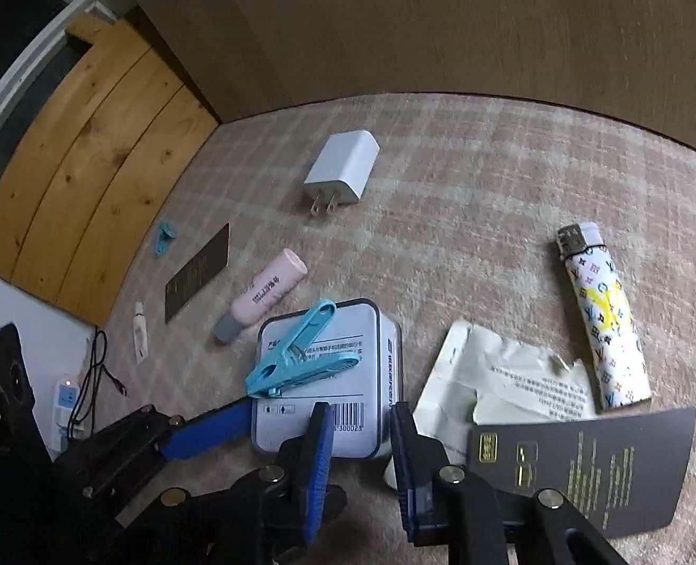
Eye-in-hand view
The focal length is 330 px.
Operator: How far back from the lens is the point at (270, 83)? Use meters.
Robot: 0.302 m
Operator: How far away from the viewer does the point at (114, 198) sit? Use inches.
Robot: 14.2 in
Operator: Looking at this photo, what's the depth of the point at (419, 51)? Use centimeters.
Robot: 19.0 cm
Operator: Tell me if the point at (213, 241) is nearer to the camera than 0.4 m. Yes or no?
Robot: yes
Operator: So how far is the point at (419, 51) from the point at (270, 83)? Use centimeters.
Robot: 18.0 cm
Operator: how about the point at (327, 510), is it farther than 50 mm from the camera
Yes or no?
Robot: yes
